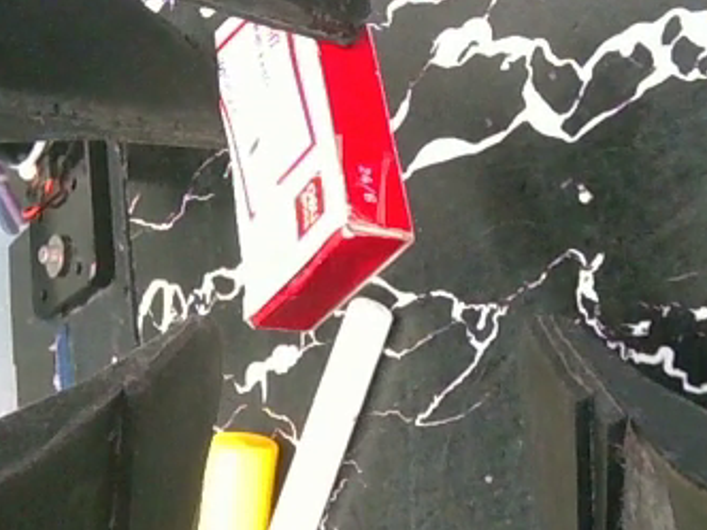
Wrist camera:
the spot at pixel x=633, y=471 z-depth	3.3 inches
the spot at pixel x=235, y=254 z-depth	11.4 inches
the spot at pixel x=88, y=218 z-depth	14.6 inches
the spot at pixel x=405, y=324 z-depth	8.8 inches
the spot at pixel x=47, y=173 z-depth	15.9 inches
